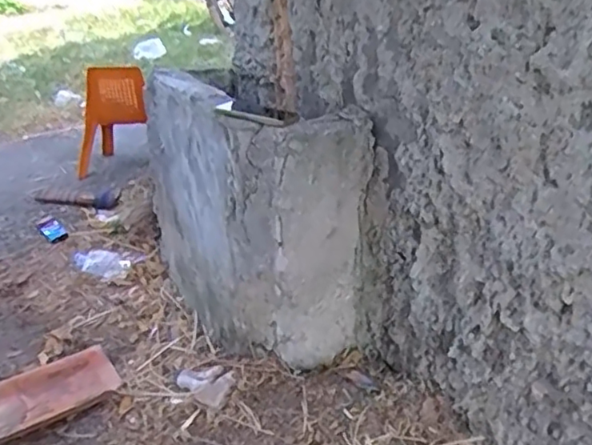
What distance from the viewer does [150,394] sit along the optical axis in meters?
1.36

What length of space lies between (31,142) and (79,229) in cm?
83.9

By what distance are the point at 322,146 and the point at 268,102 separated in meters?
0.39

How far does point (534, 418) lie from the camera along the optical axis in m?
1.03

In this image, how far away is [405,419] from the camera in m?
1.19

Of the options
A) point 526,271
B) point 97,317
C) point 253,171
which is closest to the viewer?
point 526,271

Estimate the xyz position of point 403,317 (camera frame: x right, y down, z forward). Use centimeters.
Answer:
(22.5, 19.8, 128.2)

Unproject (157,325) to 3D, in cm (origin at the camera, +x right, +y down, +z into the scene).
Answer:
(-36.0, 26.7, 159.2)

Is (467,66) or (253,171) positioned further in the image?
(253,171)

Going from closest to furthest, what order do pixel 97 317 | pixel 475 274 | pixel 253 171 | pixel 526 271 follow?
1. pixel 526 271
2. pixel 475 274
3. pixel 253 171
4. pixel 97 317

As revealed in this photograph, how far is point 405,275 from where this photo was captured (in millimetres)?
1227

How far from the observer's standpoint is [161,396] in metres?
1.34

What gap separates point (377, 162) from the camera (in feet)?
4.07

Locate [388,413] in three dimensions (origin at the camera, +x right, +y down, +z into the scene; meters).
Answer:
(0.182, 0.375, 1.206)

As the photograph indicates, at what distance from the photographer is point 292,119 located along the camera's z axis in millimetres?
1204

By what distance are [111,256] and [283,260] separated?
78.2cm

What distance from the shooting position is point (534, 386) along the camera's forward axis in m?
1.01

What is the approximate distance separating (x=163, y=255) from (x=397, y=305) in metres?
0.81

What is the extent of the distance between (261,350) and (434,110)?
63.6 centimetres

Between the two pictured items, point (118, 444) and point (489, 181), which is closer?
point (489, 181)

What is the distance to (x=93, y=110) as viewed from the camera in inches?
87.37

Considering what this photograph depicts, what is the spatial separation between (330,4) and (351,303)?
647 millimetres

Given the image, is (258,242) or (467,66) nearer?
(467,66)
